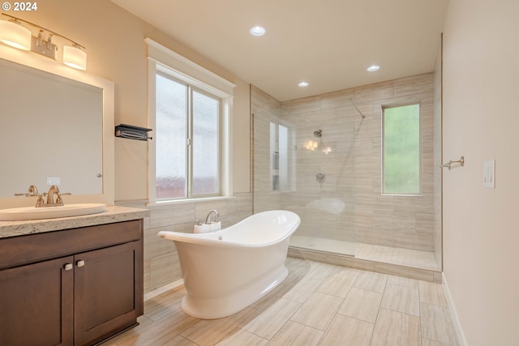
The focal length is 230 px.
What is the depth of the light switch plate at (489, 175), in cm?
108.8
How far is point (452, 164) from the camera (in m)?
1.630
